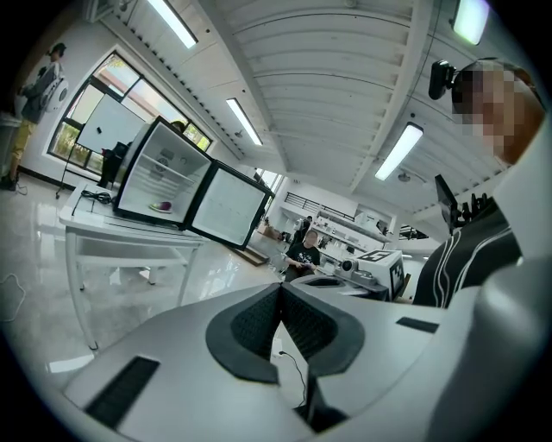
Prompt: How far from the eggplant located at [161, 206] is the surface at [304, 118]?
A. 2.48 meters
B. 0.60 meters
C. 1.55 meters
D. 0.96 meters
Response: A. 2.48 meters

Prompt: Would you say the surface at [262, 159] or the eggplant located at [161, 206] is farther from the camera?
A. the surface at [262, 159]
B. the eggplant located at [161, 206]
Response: A. the surface at [262, 159]

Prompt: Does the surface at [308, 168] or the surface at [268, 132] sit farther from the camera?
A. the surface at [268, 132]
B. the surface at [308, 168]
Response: B. the surface at [308, 168]

